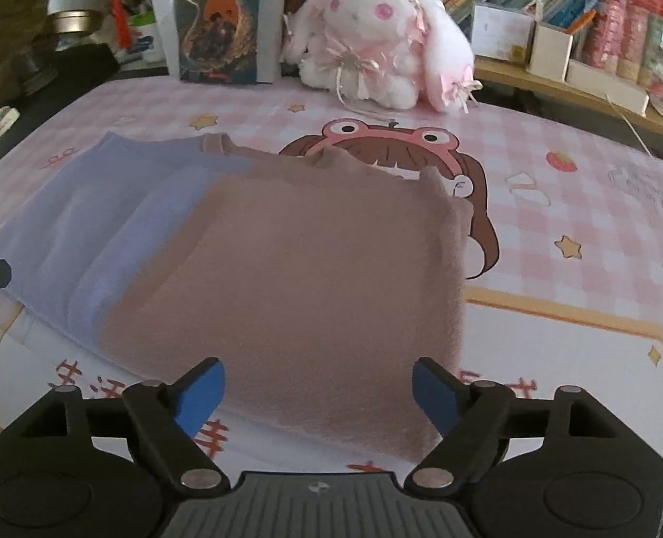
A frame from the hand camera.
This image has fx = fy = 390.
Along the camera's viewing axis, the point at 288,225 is 0.27 meters out.
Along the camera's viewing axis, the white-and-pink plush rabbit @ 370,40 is 0.37 meters out.
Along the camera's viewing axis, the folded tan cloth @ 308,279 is 0.24 meters out.
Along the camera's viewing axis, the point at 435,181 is 0.29 meters out.
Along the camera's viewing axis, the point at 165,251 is 0.26 meters out.
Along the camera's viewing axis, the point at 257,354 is 0.21 meters out.
